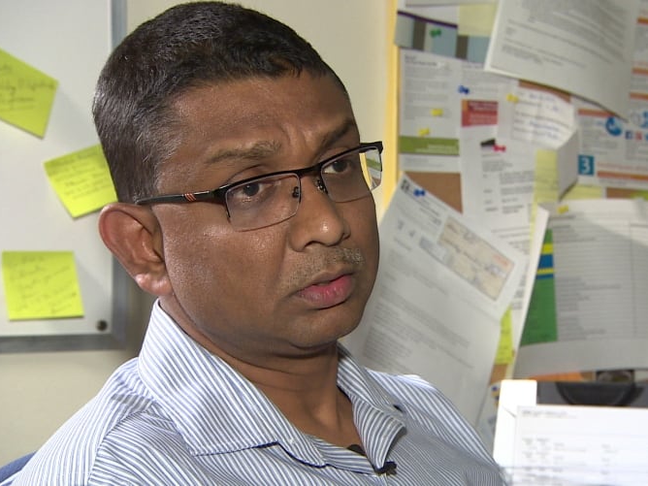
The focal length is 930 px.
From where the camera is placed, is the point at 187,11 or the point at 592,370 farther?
the point at 592,370

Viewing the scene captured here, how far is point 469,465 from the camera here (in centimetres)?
99

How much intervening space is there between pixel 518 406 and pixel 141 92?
0.49 meters

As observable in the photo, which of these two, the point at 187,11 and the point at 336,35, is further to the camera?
the point at 336,35

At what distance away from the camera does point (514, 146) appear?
1.62 meters

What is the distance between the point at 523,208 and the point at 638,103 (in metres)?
0.34

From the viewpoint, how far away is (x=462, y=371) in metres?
1.57

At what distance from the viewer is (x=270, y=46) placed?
0.83 metres

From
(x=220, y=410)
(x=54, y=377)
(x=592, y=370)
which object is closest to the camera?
(x=220, y=410)

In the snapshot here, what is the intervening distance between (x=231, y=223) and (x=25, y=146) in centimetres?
70

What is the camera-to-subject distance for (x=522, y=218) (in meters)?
1.63

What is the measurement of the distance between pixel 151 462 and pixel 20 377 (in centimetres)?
75

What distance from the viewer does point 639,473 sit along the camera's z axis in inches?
34.4

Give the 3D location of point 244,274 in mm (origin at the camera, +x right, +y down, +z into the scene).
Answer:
(-67, 26, 792)

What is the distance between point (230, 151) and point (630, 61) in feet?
3.82

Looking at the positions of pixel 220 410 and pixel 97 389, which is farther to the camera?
pixel 97 389

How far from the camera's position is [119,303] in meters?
1.43

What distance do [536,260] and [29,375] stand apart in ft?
2.83

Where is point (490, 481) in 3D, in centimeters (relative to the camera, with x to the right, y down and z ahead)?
(18, 26, 100)

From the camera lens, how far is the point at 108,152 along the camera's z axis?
88cm

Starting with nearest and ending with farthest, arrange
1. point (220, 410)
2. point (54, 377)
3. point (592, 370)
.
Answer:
point (220, 410) → point (54, 377) → point (592, 370)

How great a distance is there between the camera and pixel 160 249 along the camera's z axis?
850 millimetres

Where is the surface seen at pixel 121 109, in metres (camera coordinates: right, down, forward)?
(-0.19, -0.12, 0.86)
